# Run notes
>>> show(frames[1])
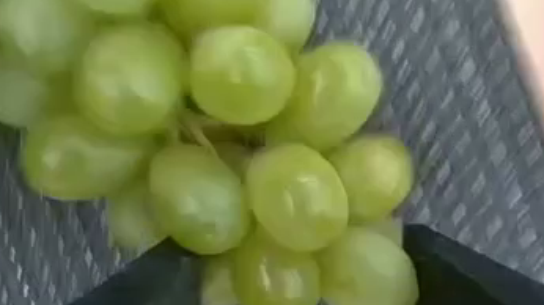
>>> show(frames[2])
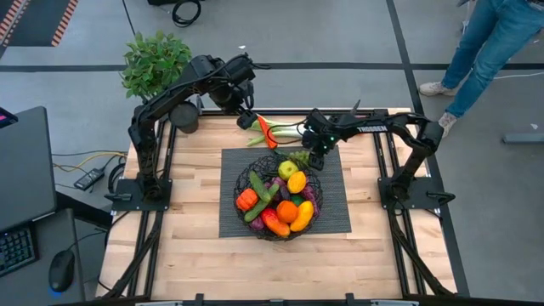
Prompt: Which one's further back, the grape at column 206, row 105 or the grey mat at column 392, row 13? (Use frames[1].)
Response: the grey mat

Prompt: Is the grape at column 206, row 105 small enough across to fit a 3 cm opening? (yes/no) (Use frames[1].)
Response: yes

